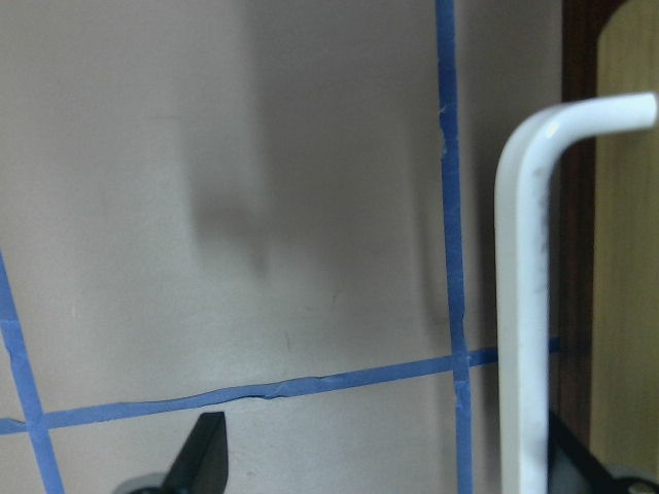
The remaining forward travel before the fingers are even with the white handle @ (533, 148) is 1.6 centimeters.
In the wrist view, the vertical jog that puts the tool tip in line with the white handle @ (533, 148) is 9.1 centimeters up.
The lateral shift required before the jaws line up with the white handle @ (533, 148) is 5.7 centimeters right.
